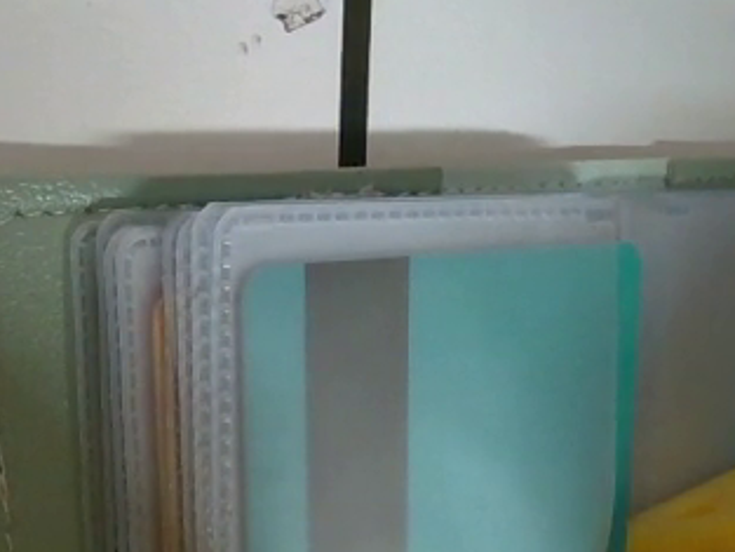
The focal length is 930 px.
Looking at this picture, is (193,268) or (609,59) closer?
(193,268)

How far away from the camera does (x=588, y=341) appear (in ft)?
0.377

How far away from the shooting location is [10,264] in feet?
0.265

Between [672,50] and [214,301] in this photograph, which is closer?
[214,301]

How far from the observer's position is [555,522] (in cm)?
11.3

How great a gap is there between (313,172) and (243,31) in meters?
0.017

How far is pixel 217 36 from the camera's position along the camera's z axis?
97 millimetres

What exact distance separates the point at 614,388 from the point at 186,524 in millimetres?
58

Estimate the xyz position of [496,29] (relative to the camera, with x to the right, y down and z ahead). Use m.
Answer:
(0.016, -0.030, 0.121)

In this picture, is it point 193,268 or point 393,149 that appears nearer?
point 193,268

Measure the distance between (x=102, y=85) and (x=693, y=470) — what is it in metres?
0.102

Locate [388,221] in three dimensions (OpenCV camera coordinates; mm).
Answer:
(2, -5, 97)

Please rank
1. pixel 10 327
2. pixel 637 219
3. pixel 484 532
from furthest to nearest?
pixel 637 219
pixel 484 532
pixel 10 327

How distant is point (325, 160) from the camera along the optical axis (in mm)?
106

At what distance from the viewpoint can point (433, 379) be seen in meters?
0.101

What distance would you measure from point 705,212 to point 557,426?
4.5cm

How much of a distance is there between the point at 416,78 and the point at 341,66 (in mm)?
11

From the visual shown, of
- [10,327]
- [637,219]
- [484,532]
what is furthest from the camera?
[637,219]

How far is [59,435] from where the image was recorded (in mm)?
83

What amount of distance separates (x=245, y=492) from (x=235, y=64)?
0.146 ft

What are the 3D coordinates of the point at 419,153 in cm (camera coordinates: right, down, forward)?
(0.6, -1.4, 11.5)

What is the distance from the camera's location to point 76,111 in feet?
0.290

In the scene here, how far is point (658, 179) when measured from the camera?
138 millimetres
